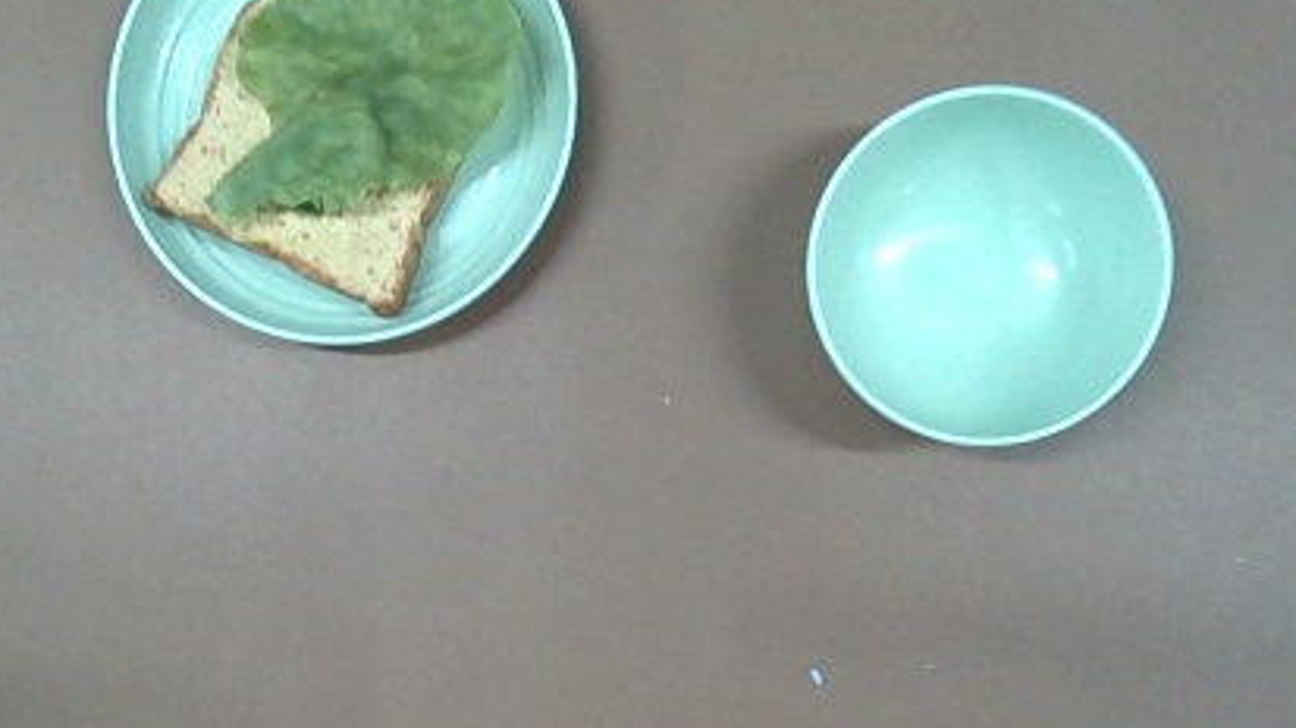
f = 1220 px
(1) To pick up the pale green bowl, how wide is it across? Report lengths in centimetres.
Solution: About 13.5 cm
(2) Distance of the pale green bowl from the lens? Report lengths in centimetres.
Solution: About 49.8 cm
